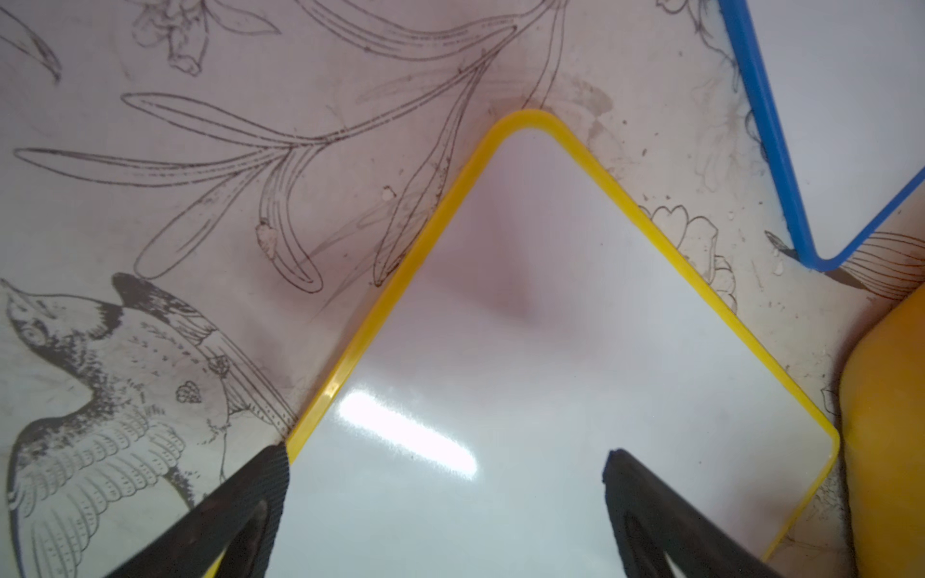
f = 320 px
Q: Of the two sideways gaps around the blue-edged whiteboard at (830, 57), is the gap to the left border the smaller one? Format: JSON
A: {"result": "no"}
Q: If the picture stays fixed, which way must the frame move to put the blue-edged whiteboard at (830, 57) in the centre, left or right? Format: JSON
A: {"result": "right"}
